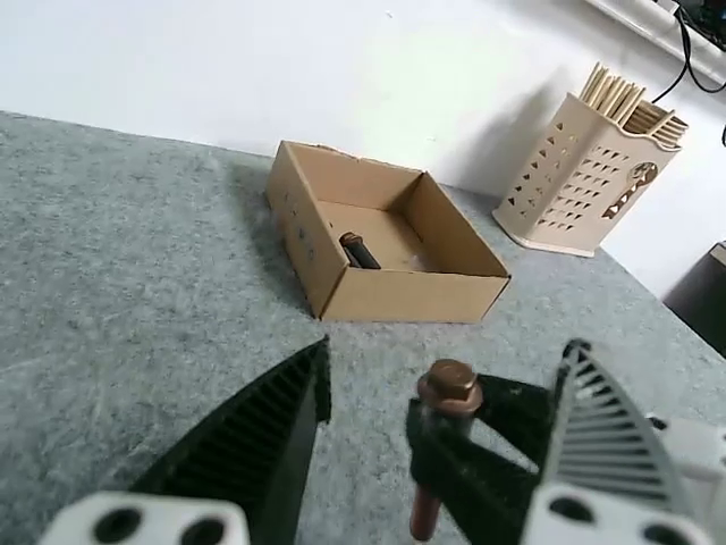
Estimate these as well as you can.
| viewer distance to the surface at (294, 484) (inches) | 4 |
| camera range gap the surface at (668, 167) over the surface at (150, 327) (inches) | 19 |
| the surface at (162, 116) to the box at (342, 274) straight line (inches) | 9 |
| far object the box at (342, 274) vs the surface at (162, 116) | surface at (162, 116) |
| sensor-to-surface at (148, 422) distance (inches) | 9 |
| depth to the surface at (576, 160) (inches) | 21 |
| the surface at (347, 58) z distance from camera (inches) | 18 |
